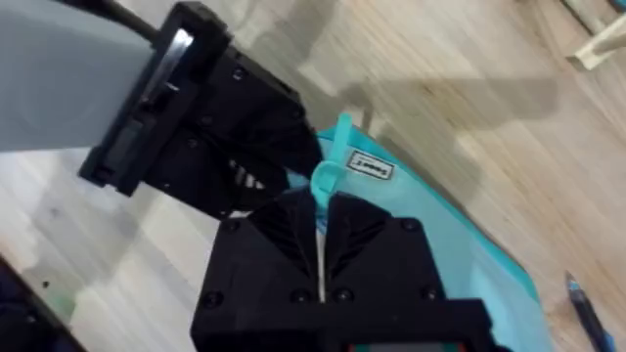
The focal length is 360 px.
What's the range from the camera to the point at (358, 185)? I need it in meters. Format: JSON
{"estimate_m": 0.233}
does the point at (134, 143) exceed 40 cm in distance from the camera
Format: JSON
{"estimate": false}
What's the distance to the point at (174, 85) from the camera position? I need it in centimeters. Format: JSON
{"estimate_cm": 16.6}
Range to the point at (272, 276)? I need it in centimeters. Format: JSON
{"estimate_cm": 12.2}
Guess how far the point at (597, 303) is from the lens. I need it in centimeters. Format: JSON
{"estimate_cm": 28.4}
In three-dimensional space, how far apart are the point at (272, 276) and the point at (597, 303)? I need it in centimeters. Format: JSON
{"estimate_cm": 29.6}
